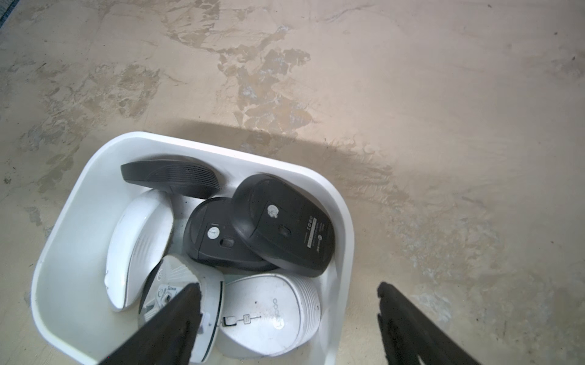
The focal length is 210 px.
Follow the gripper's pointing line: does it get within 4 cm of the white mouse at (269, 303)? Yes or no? No
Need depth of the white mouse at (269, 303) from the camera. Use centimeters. 16.7
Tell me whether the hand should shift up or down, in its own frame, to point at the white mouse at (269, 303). down
